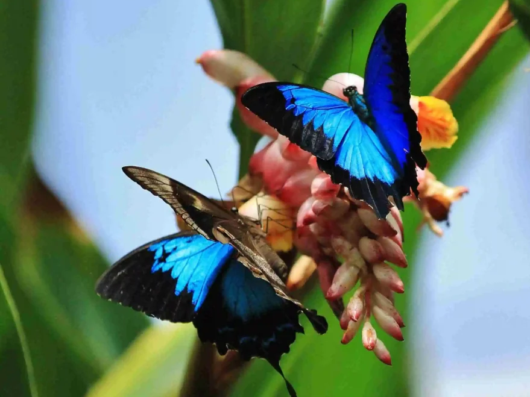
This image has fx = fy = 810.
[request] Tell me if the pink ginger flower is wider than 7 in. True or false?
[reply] False.
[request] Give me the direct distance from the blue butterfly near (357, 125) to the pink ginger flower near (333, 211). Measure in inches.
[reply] 1.5
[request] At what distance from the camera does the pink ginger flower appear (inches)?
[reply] 13.2
